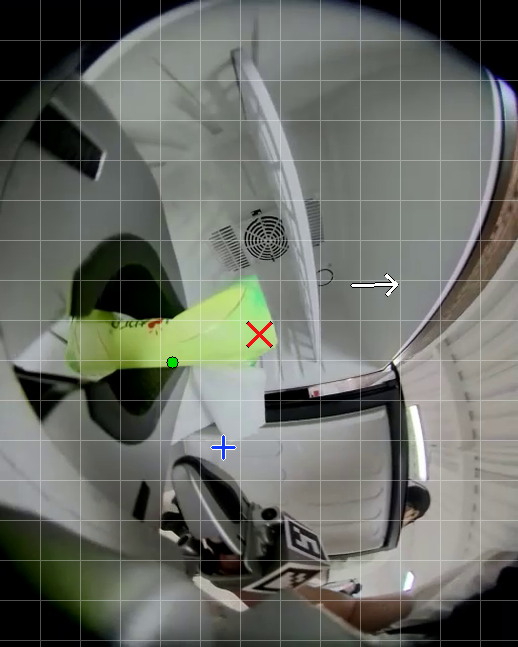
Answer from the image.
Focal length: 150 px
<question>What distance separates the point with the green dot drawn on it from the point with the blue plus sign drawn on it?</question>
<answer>Close to 295 millimeters.</answer>
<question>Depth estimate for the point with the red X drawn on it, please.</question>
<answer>About 96 millimeters from the camera.</answer>
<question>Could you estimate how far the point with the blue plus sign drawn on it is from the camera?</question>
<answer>Looks like 271 millimeters.</answer>
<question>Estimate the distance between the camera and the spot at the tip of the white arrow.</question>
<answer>142 millimeters from the camera.</answer>
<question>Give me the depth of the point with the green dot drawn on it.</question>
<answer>Roughly 78 millimeters from the viewpoint.</answer>
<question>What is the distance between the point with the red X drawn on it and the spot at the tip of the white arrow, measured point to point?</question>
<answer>175 millimeters or so.</answer>
